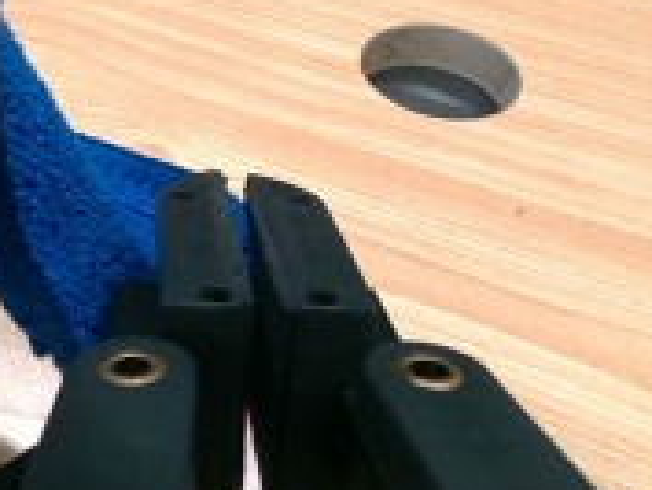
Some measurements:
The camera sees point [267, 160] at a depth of 0.228 meters.
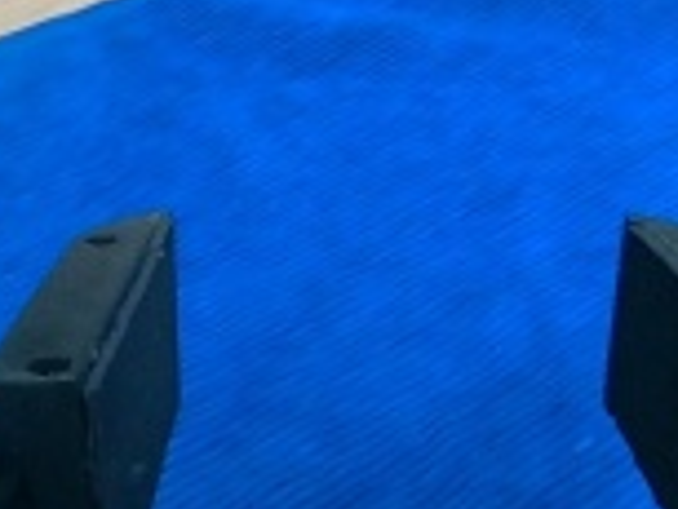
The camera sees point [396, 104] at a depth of 0.207 meters.
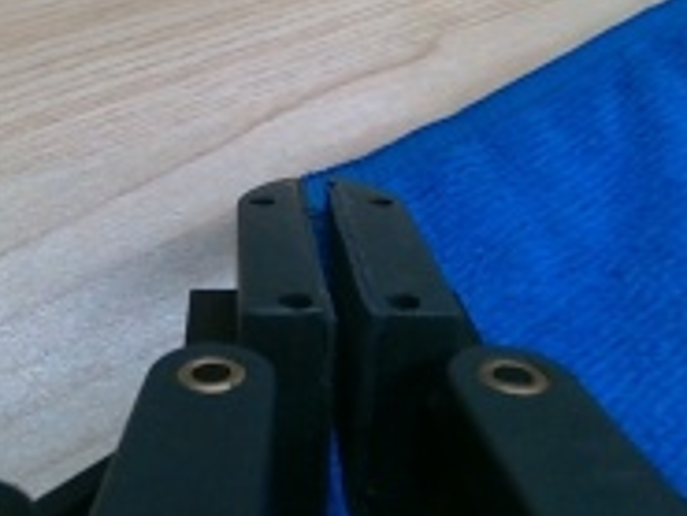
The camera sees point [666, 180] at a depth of 0.153 meters.
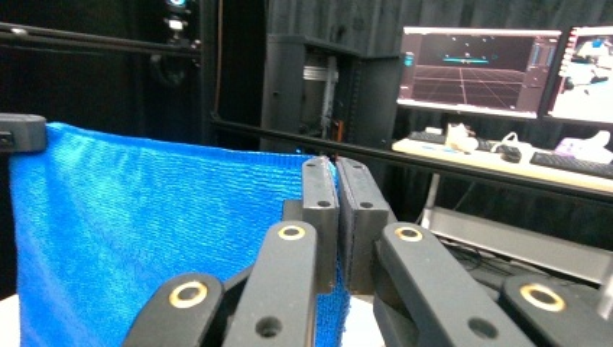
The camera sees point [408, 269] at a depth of 0.060 meters.
